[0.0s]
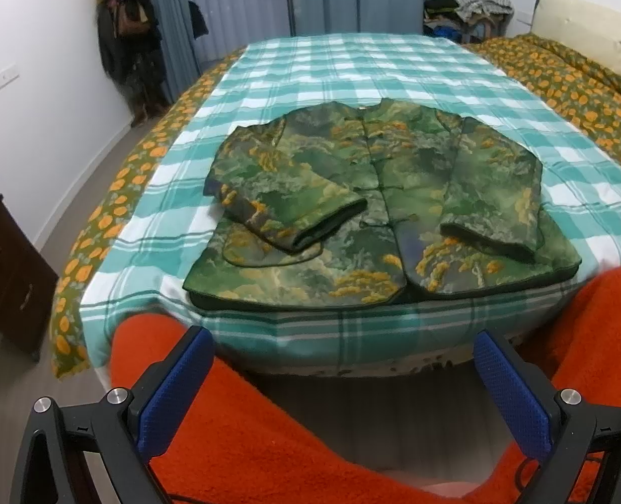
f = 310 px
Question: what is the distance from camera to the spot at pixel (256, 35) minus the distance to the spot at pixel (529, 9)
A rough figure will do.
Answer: 73 in.

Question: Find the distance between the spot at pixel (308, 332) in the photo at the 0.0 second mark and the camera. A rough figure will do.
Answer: 14 in.

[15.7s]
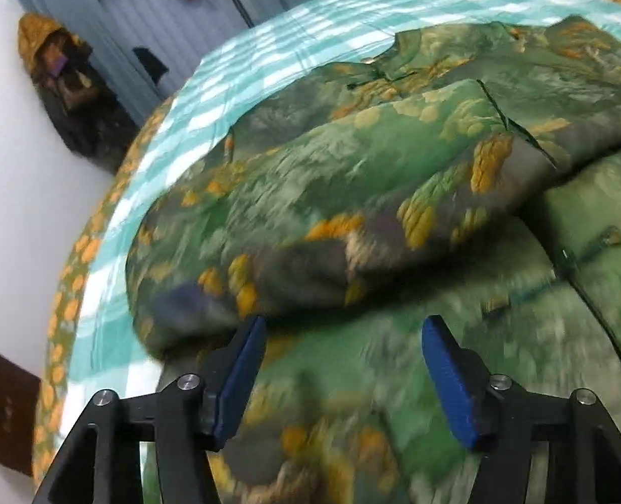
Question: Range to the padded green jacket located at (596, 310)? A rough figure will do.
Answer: 3 in.

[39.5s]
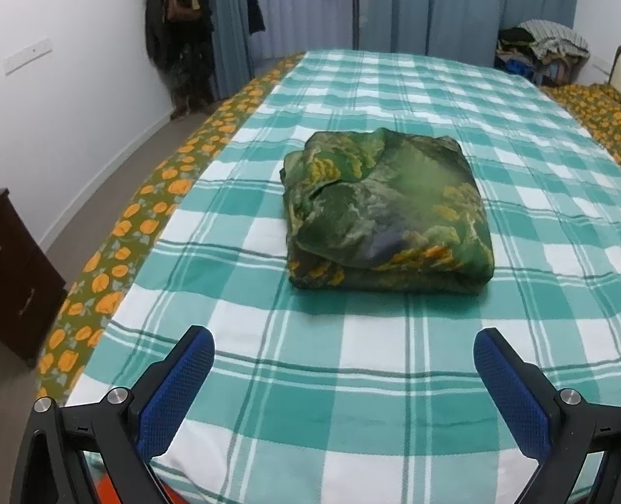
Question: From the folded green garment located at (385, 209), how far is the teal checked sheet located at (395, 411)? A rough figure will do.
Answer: 9 in.

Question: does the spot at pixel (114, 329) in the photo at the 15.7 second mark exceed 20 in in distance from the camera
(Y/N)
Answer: N.

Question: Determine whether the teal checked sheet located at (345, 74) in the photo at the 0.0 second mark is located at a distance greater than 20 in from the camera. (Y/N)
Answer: Y.

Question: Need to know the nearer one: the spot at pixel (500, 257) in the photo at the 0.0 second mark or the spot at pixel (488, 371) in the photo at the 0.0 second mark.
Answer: The spot at pixel (488, 371) in the photo at the 0.0 second mark.

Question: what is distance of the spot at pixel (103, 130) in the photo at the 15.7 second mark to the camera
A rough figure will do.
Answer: 68 in.

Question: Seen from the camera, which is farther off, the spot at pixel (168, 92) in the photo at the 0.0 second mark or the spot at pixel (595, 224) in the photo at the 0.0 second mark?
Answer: The spot at pixel (168, 92) in the photo at the 0.0 second mark.

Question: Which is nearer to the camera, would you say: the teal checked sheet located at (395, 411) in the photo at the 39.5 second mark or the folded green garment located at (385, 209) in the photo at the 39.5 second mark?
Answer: The teal checked sheet.

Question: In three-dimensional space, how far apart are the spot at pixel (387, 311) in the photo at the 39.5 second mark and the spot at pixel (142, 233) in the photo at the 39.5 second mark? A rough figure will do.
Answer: 16 in.

